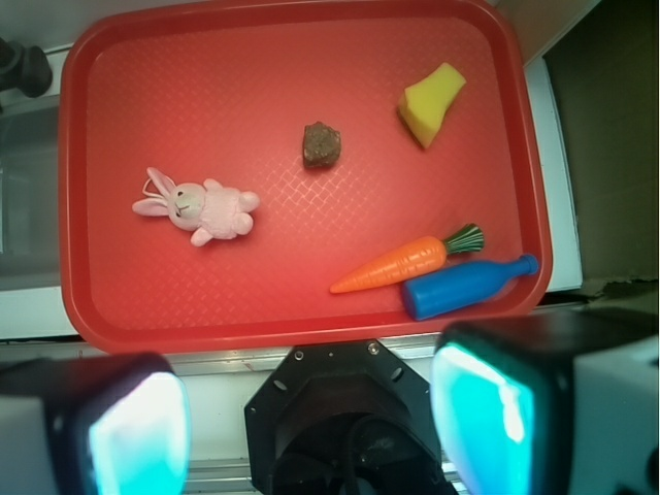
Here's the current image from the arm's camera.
### how far away is the blue bottle at (464, 286) from the red tray at (289, 331)
5.6 inches.

### Please give distance of the toy carrot at (396, 265) from the green sponge at (432, 102).
5.6 inches.

### How far back from the lens is the blue bottle at (464, 286)?
10.3 inches.

### Say the depth of the toy carrot at (396, 265).
10.8 inches.

### Determine the distance from the pink plush bunny at (201, 205) to the surface at (476, 156).
9.5 inches.

### Measure the surface at (99, 190) to the surface at (133, 141), straight line.
2.1 inches.

### Tell me the distance from the camera to the green sponge at (432, 102).
11.2 inches.

